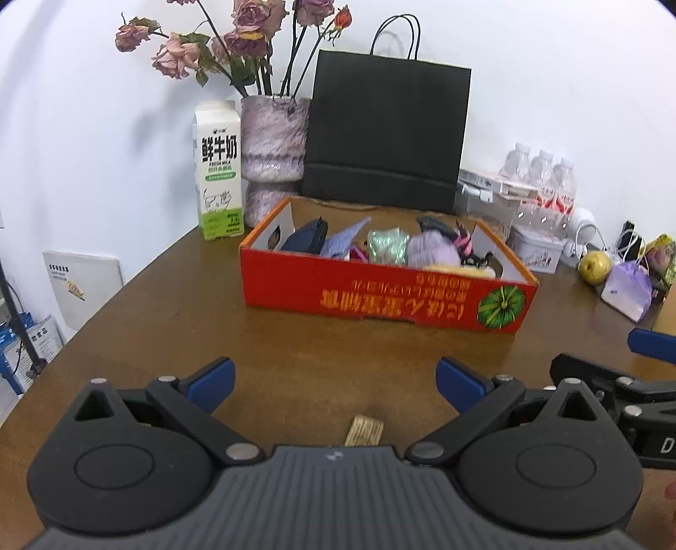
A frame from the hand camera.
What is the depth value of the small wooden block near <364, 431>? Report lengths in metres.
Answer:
About 0.203 m from the camera.
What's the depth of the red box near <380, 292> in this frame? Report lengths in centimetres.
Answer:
It's roughly 32.0 cm from the lens.
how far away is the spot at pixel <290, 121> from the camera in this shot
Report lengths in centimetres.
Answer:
About 45.8 cm.
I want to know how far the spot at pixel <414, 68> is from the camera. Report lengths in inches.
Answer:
Maybe 16.0 in.
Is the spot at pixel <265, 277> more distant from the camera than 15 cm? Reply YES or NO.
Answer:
YES
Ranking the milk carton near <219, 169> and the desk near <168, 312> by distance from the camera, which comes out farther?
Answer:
The milk carton is further away.
